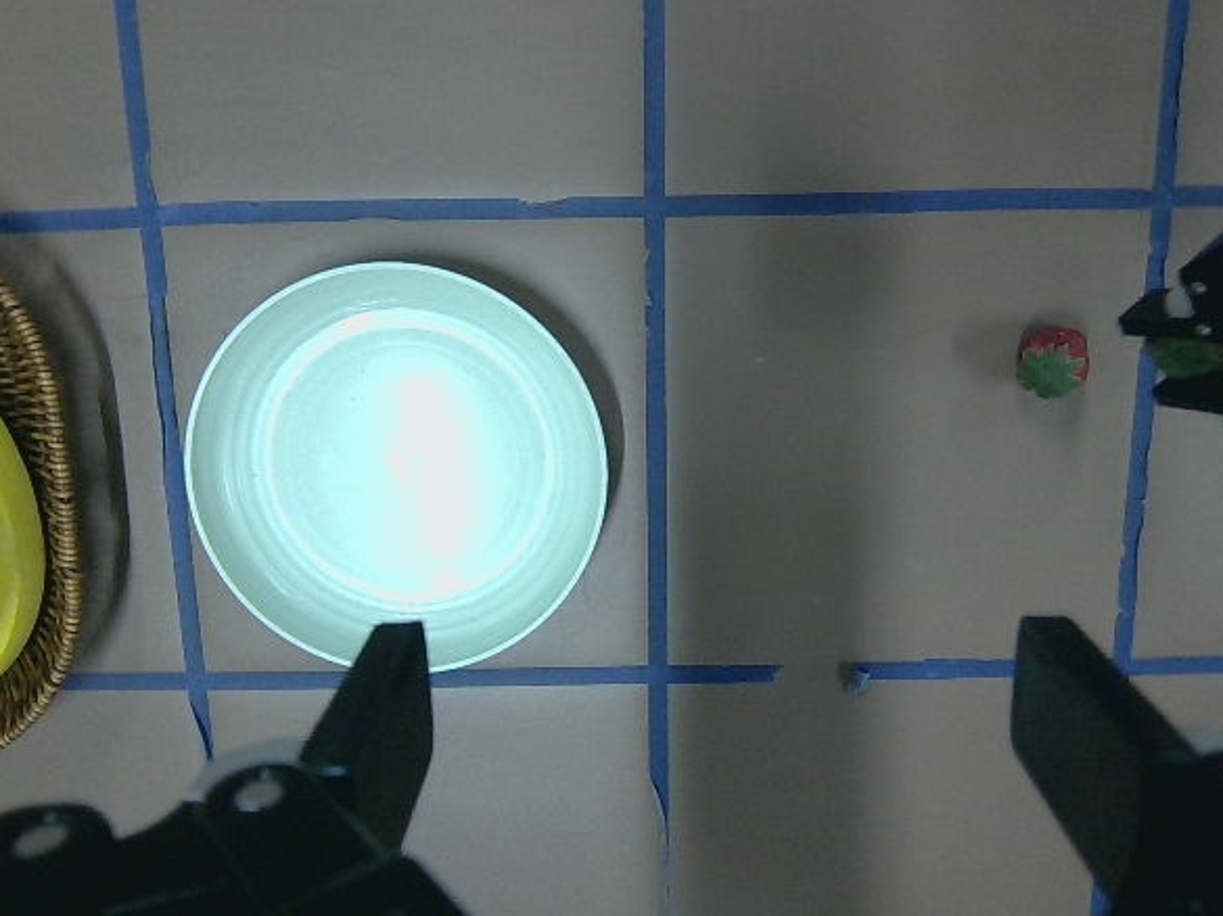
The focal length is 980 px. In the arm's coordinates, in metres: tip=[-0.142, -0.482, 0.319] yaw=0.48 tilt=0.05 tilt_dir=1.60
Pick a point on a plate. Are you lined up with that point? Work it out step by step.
Plate: pixel (394, 454)
Going straight down, the gripper lands at: (674, 384)
Error right in the picture ≈ -0.136 m
Error up in the picture ≈ -0.032 m
Picture right, in the arm's axes = (cos(yaw), sin(yaw)) = (cos(0.48), sin(0.48)) = (0.887, 0.462)
Picture up, in the arm's axes = (-sin(yaw), cos(yaw)) = (-0.462, 0.887)
Move = error right × picture right + error up × picture up = -0.136 × (0.887, 0.462) + (-0.032) × (-0.462, 0.887) = (-0.106, -0.091) m
Target = tip + move = (-0.142, -0.482) + (-0.106, -0.091) = (-0.248, -0.573) m
Length of the move = √((-0.106)² + (-0.091)²) = 0.140 m
Lined up (within 0.02 m)? 0.140 ≥ 0.02, so no
